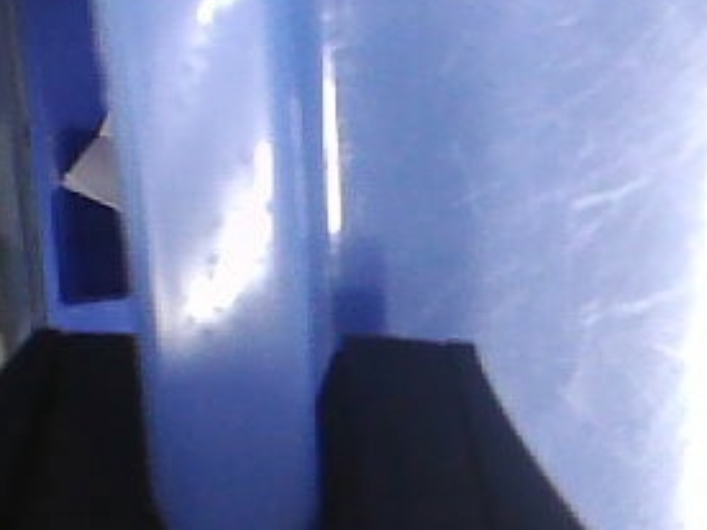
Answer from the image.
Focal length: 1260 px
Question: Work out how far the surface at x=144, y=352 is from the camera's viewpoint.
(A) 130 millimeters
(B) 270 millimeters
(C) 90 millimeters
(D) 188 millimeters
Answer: C

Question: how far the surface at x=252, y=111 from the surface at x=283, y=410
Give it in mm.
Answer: 22 millimeters.

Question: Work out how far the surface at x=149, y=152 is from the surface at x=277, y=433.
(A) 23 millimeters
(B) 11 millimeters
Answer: A

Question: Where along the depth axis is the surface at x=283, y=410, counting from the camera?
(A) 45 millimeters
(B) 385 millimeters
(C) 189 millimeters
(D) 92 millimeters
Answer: D

